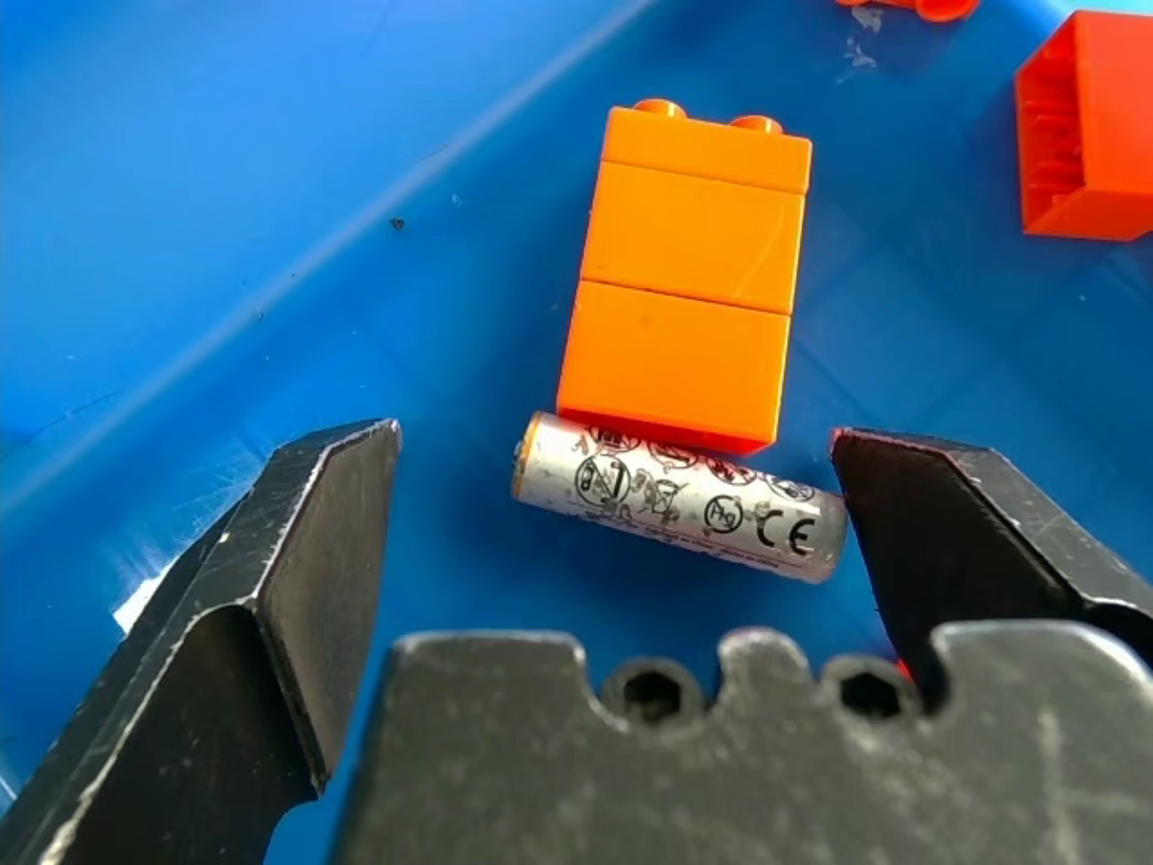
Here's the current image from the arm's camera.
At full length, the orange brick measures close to 31 millimetres.
